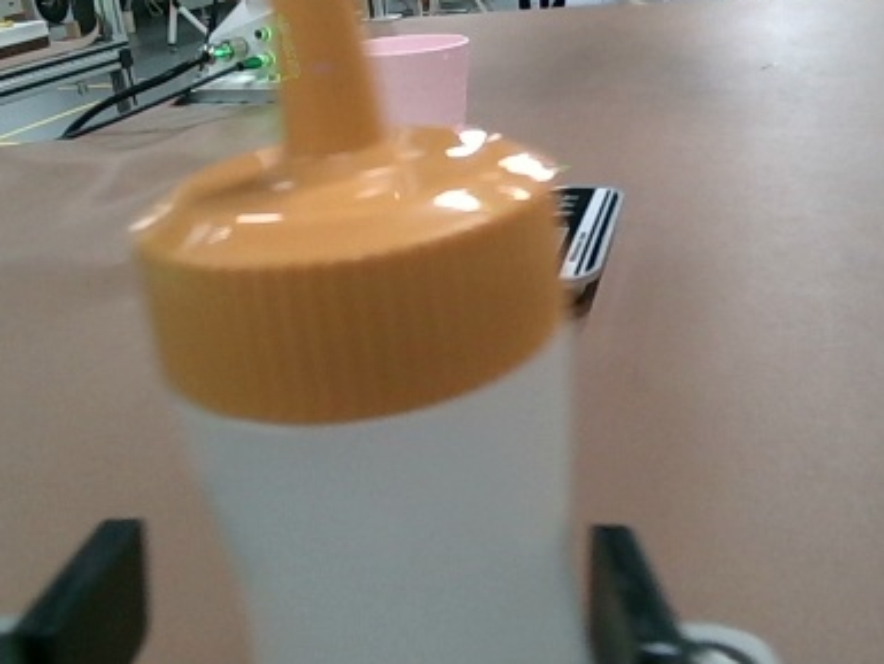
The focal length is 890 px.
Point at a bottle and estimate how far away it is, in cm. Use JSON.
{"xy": [350, 281], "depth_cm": 10.2}
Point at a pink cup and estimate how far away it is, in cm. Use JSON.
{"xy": [421, 70], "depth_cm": 46.2}
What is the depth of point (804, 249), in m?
0.48
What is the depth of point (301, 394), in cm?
11.3
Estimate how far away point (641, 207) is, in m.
0.56
